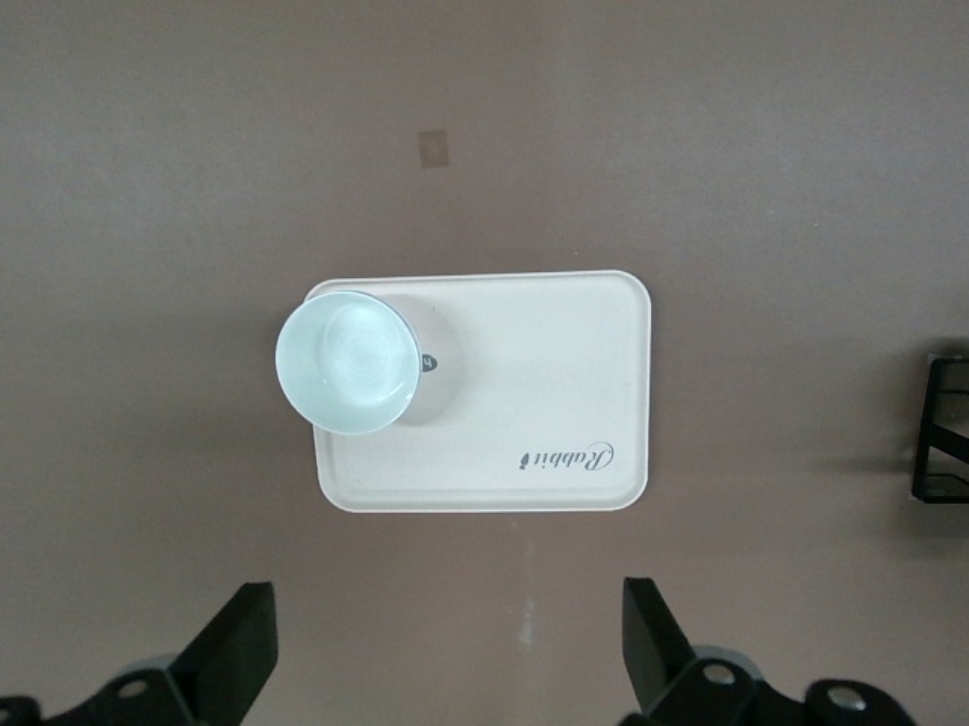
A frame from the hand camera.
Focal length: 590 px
how far do I still have to push forward to be even with the light blue cup
Give it in centimeters. Use a full sentence. Answer: To be level with the light blue cup, the gripper must still advance 36.2 centimetres.
In the gripper's frame of reference, is the light blue cup up or down from the jaws' axis, and how much in centimeters? Use a full sentence. Answer: In the wrist camera image, the vertical offset of the light blue cup from the gripper's pointing line is 4.7 centimetres up.
Camera view: the light blue cup left or right of the gripper? Use a full sentence. Answer: To grasp the light blue cup, the jaws have to slide left.
